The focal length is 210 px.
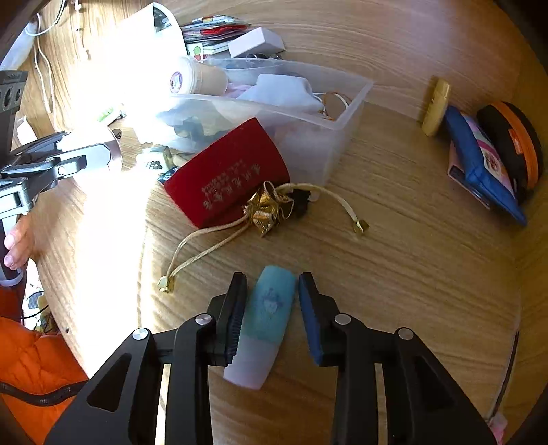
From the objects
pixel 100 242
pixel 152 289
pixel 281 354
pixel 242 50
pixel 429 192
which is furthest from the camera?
pixel 242 50

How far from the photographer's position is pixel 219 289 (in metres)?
0.13

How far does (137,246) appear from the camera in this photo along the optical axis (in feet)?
0.48

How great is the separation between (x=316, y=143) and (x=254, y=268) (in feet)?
0.29

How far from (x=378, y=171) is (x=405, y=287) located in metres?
0.12

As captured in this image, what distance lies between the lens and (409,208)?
16.2 cm

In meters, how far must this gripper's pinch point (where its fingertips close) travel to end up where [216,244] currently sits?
0.05

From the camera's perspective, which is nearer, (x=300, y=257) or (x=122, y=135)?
(x=300, y=257)

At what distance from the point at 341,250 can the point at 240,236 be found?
72 millimetres

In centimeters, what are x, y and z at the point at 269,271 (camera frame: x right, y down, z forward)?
(-0.1, 2.7, 12.6)

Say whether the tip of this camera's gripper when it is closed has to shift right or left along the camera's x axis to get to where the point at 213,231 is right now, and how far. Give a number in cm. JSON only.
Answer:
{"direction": "left", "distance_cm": 4.3}

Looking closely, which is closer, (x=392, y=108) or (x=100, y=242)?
(x=100, y=242)

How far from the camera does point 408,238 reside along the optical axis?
5.69 inches

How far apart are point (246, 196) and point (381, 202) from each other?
0.12m

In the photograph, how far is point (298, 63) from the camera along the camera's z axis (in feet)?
0.67

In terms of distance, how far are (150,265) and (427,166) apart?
0.31 meters

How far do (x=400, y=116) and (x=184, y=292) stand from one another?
39.8cm

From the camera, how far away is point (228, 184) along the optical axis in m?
0.14

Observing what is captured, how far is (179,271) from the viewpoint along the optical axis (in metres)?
0.13

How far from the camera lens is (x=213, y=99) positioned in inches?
5.17

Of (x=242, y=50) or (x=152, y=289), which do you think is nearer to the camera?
(x=152, y=289)

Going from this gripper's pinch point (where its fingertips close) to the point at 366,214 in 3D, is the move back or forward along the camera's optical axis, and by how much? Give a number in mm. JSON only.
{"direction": "forward", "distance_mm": 29}

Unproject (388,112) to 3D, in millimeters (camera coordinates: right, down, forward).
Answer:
(206, -201, 288)

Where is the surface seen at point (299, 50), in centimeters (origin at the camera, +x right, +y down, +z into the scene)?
(5.2, -32.0, 28.1)

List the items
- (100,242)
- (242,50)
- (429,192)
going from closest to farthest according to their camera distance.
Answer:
(100,242) → (429,192) → (242,50)

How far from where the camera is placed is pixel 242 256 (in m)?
0.14

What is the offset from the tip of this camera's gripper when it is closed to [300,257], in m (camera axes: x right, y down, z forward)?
(0.018, -0.016, 0.009)
